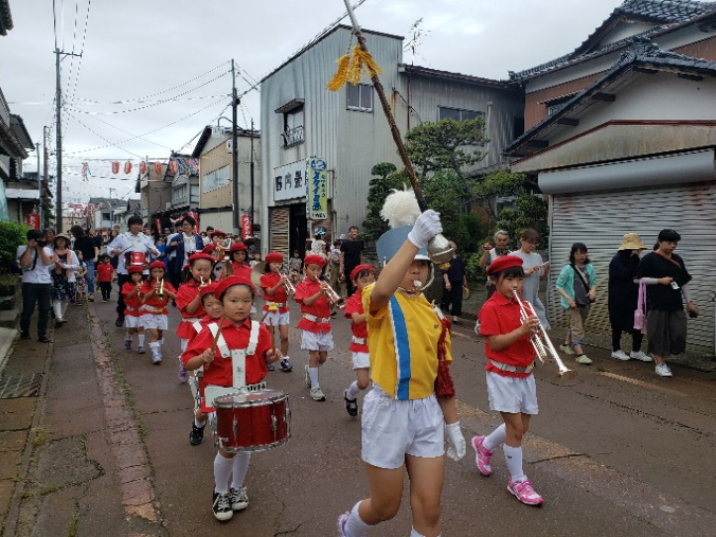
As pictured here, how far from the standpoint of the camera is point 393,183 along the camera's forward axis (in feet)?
62.7

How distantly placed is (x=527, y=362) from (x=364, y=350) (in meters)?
2.13

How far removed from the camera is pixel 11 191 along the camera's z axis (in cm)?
2288

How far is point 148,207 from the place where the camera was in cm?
5438

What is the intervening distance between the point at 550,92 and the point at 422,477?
724 inches

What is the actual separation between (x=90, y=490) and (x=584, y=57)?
1698cm

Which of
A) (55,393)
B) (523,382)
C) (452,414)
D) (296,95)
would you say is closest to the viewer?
(452,414)

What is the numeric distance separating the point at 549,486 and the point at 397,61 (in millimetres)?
18907

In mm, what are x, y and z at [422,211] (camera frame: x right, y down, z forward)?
(372, -332, 3242)

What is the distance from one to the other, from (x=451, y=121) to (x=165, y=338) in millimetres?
10168

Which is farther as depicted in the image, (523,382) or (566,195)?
(566,195)

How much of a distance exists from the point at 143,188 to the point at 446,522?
63.4 metres

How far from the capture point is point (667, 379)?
7.76 m

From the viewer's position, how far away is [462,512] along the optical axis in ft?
13.1

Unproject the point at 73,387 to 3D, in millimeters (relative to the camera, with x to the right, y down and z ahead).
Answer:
(-3709, 1546, 7307)

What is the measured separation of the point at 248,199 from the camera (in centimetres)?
3259

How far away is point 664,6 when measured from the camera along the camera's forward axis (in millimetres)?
16457

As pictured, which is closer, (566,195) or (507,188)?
(566,195)

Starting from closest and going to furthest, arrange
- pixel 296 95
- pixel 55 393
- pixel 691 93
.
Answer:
pixel 55 393 → pixel 691 93 → pixel 296 95

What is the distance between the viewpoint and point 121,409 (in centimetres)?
641

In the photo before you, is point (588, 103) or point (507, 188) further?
point (507, 188)

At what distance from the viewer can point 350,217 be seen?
20986 millimetres

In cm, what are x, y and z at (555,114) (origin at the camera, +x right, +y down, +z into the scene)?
(432, -336, 1220)
